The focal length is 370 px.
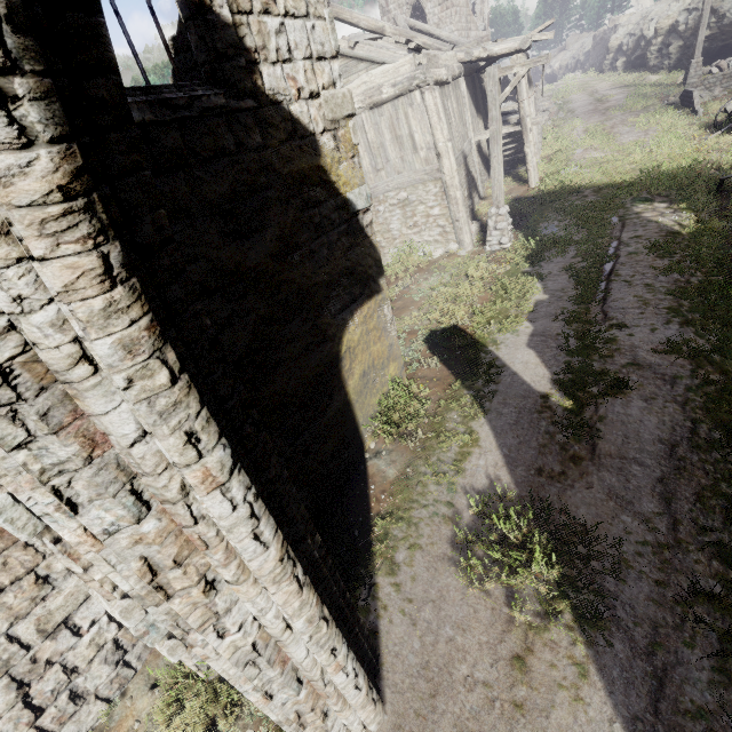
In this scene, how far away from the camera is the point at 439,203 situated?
12.2 metres

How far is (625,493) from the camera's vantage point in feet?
16.7

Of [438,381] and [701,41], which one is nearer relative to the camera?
[438,381]

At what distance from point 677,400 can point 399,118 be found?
34.6ft

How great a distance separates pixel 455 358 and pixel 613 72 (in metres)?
42.7

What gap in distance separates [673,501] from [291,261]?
6021 millimetres

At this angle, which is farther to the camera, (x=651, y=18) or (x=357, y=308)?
(x=651, y=18)

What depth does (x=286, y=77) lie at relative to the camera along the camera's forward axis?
4.57m

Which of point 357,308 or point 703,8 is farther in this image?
point 703,8

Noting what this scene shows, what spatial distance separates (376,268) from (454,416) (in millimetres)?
3183

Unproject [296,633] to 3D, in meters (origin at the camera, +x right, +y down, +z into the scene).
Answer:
(-0.53, 2.06, 2.82)

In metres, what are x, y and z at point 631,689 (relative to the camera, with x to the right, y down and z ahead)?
(2.69, 3.27, 3.70)

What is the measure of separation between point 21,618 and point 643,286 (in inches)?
472

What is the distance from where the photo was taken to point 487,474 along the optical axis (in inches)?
233

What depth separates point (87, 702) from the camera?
4.80 m

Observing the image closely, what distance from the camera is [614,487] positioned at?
17.0ft

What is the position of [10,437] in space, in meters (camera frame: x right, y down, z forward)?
(-1.38, 0.28, 1.43)

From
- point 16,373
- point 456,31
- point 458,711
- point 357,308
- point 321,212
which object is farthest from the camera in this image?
point 456,31

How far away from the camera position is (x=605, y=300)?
841 cm

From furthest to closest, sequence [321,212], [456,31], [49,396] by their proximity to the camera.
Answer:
1. [456,31]
2. [321,212]
3. [49,396]

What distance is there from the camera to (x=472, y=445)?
251 inches

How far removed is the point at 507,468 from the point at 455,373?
2.71 m

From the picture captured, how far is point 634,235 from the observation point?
1012cm
